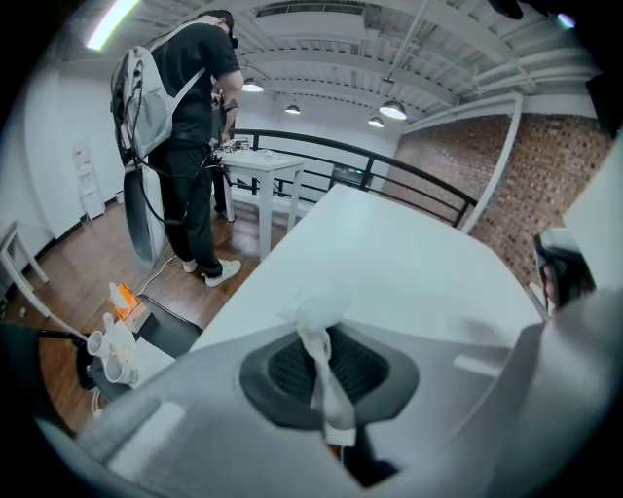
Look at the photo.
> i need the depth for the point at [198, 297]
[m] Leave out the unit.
0.760
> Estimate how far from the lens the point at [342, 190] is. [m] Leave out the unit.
0.457
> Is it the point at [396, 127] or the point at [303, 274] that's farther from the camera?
point at [396, 127]
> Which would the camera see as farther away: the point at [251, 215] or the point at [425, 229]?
point at [251, 215]
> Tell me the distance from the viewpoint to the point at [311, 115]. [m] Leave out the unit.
4.109
